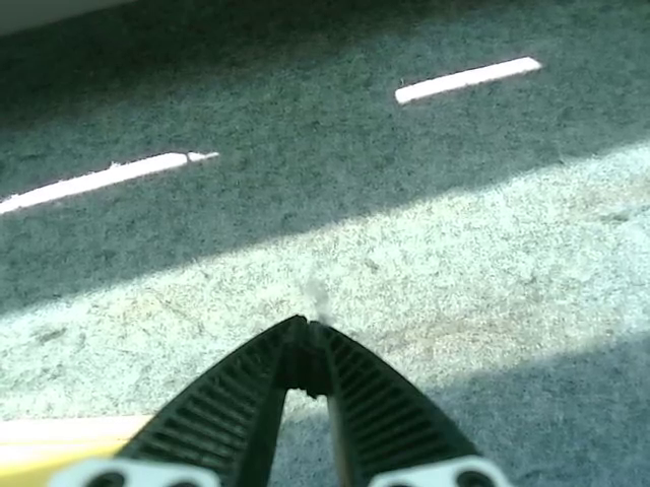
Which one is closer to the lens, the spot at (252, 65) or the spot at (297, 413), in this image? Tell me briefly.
It looks like the spot at (297, 413) is nearer.
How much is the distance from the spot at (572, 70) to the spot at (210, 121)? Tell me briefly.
I'd say 8.6 inches.
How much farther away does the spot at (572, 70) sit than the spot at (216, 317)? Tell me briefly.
I'd say 1.9 inches.
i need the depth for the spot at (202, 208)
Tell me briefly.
The depth is 10.0 inches.
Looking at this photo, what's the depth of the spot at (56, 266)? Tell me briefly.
9.7 inches, roughly.
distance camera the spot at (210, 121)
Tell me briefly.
Roughly 11.1 inches.
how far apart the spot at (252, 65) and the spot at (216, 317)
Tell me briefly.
Straight line: 6.8 inches.
